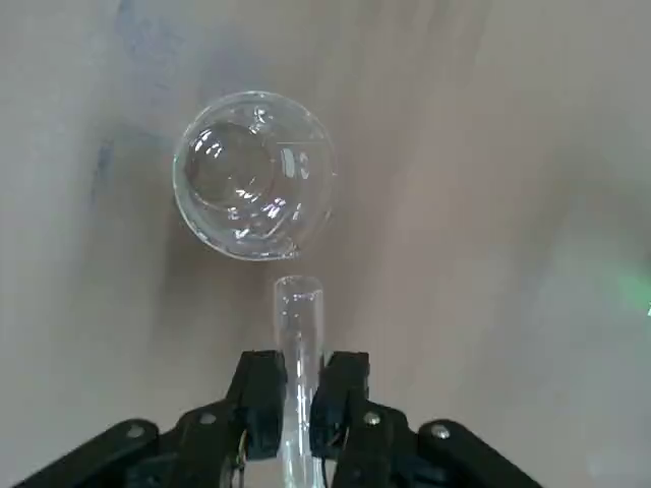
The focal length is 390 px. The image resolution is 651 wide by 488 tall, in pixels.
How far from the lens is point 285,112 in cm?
26.9

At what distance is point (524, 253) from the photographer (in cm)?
39.3

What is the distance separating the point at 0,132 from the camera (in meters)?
0.216

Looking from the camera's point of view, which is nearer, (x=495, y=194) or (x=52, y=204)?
(x=52, y=204)

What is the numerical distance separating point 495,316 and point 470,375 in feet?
0.219

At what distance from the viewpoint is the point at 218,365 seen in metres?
0.297

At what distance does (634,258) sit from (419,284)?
307 millimetres

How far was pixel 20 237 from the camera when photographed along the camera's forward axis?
0.231 metres

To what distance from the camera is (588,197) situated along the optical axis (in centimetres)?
40.9

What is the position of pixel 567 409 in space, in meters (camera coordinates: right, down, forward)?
(0.298, 0.201, 0.487)

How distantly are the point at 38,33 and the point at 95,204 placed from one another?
0.096m

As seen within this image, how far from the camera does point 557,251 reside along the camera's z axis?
1.349 feet

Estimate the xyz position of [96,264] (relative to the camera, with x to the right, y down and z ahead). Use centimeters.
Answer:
(-14.9, 1.1, 25.0)

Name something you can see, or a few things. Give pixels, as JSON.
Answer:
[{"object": "test tube", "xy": [297, 337]}]

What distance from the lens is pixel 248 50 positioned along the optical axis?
253mm

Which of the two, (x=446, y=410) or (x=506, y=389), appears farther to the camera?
(x=506, y=389)

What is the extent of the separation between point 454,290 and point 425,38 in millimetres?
216

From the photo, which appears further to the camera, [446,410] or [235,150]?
[446,410]
